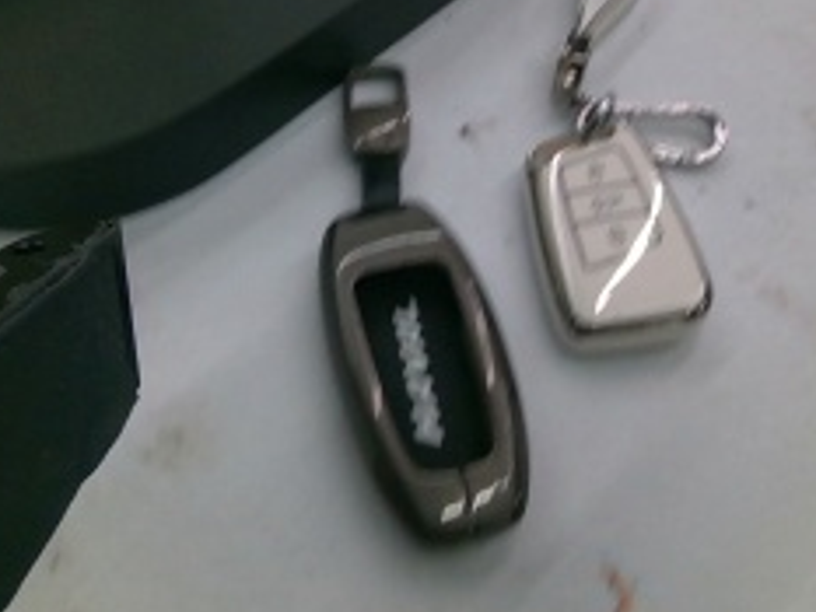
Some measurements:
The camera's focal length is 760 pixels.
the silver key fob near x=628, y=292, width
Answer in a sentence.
My estimate is 4.0 centimeters.
